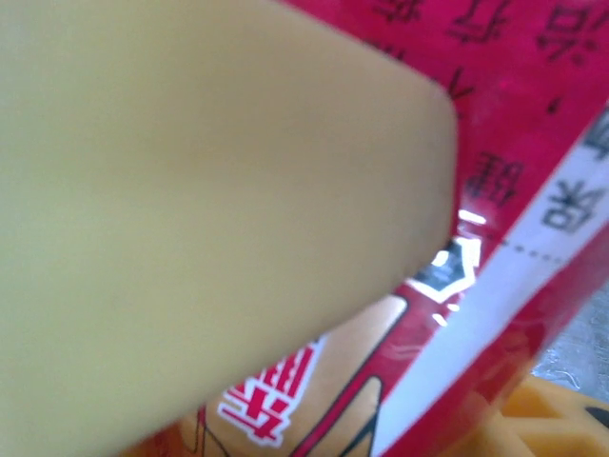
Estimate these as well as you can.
camera-to-pixel <546, 394> distance: 6.8 centimetres
more distant of pixel <556, 364> / pixel <519, 159>: pixel <556, 364>
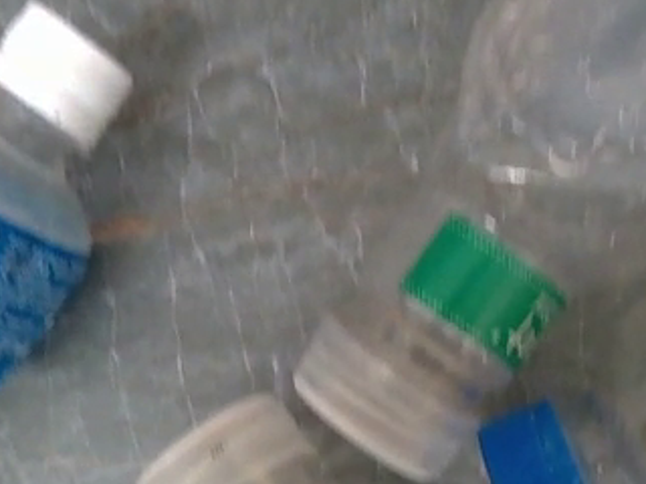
camera-to-pixel <402, 180> distance: 20.9 centimetres
more distant of pixel <105, 210> / pixel <49, 45>: pixel <105, 210>
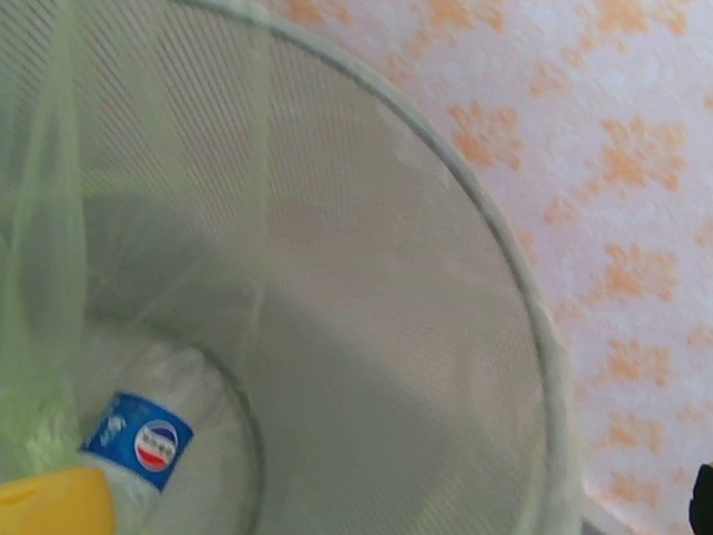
camera-to-pixel <275, 413> distance: 40.4 centimetres
more distant of pixel <32, 408> / pixel <576, 27>: pixel <32, 408>
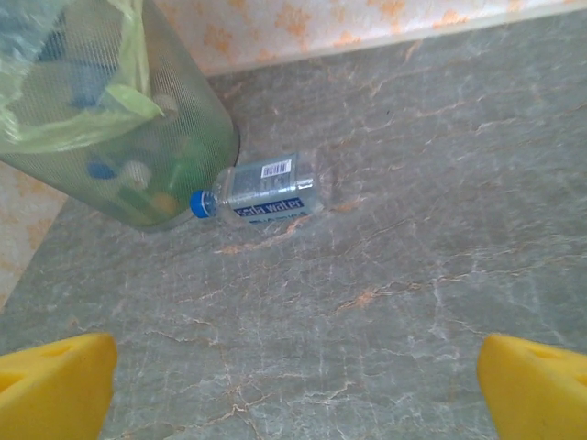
camera-to-pixel <183, 48> distance: 39.7 centimetres
more distant of pixel <172, 141> / pixel <71, 284>: pixel <71, 284>
